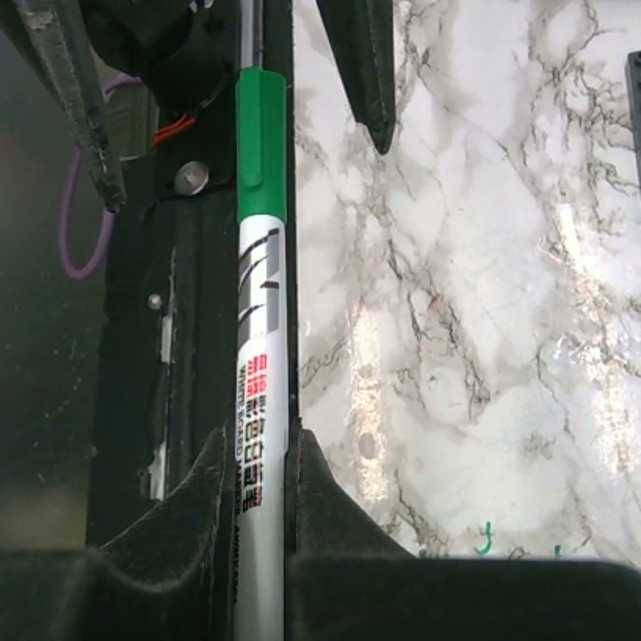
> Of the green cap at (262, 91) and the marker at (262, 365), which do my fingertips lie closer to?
The marker
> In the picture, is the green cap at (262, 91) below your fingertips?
No
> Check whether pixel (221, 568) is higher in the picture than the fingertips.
No
